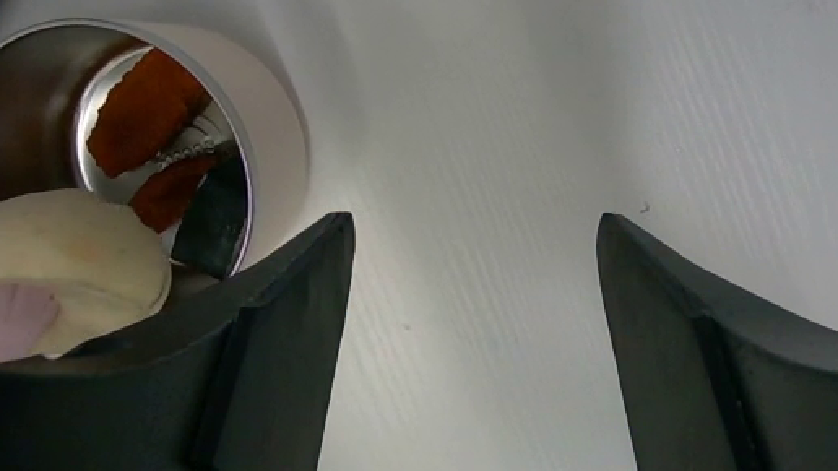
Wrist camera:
Are the gripper fingertips closer than 6 centimetres to the round steel lunch box at column 272, row 133?
A: Yes
B: No
B: No
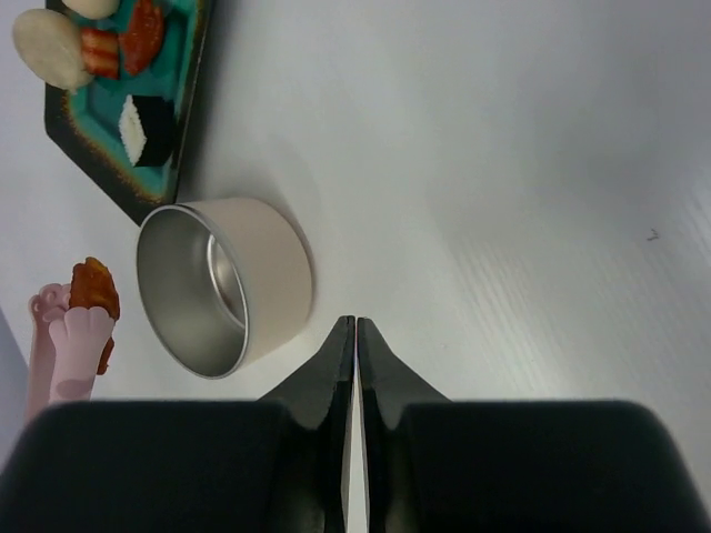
Are the gripper fingertips closer than 10 centimetres to the teal tray at column 190, row 84?
A: No
B: Yes
A: No
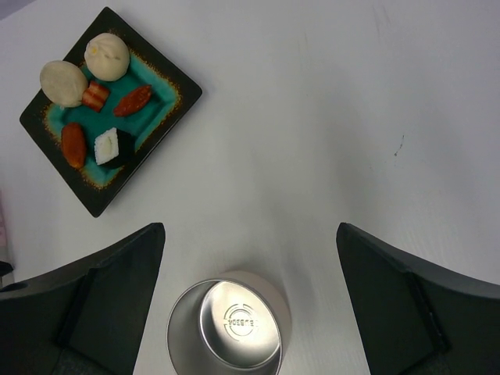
Are the gripper fingertips closer than 60 centimetres to the tin at column 226, row 328?
A: No
B: Yes
B: Yes
